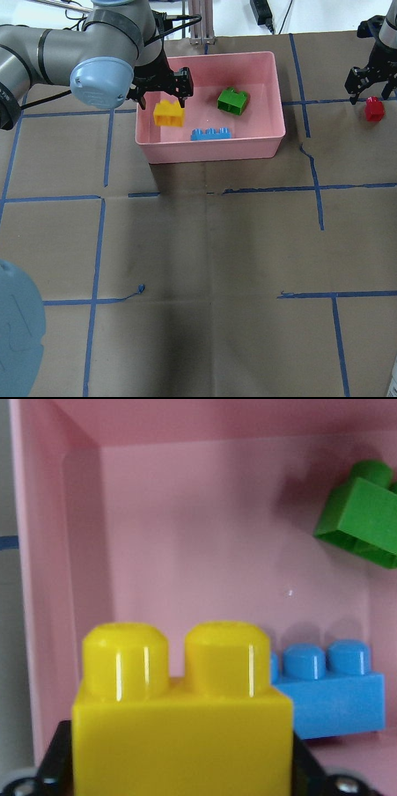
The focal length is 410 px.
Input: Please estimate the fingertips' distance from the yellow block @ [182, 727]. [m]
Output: 0.037 m
